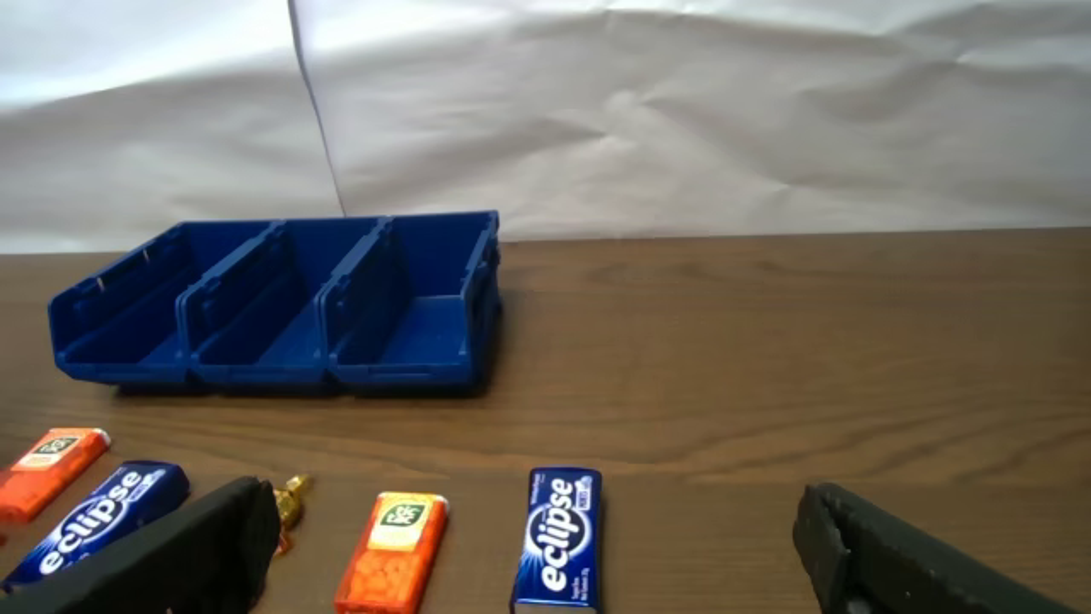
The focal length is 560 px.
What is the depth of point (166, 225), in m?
0.627
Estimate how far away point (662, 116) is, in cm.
51.3
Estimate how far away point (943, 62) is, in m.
0.502
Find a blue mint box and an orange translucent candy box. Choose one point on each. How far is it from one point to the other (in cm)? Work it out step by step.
Blue mint box: at (558, 563), depth ~ 23.9 cm
Orange translucent candy box: at (384, 580), depth ~ 25.5 cm
Offset in the image plane ~ 8.1 cm
Depth offset = 25.5 - 23.9 = 1.6 cm
Distance = sqrt(offset in the image plane**2 + depth offset**2) = sqrt(8.1**2 + 1.6**2) = 8.3 cm
